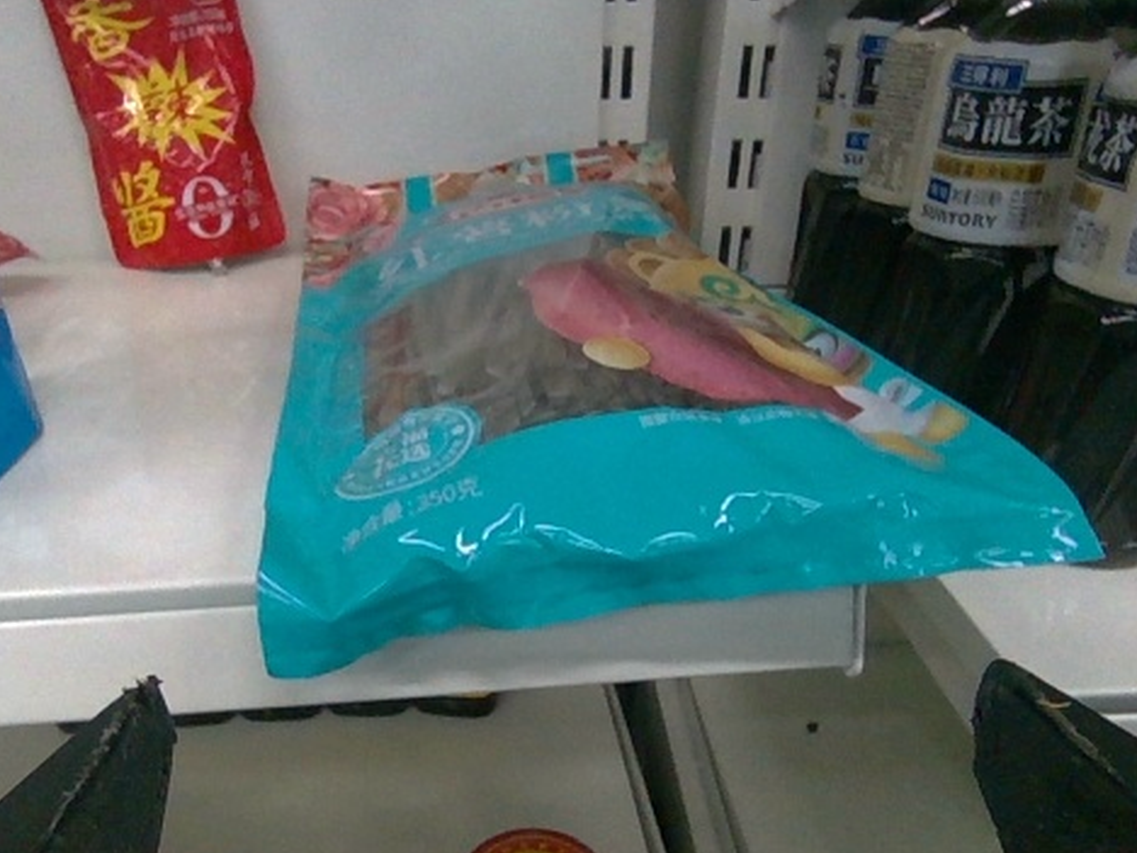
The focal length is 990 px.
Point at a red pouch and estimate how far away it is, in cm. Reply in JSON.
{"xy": [166, 110], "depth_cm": 49.5}
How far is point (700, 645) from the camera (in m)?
0.259
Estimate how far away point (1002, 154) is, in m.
0.368
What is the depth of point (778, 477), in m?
0.241
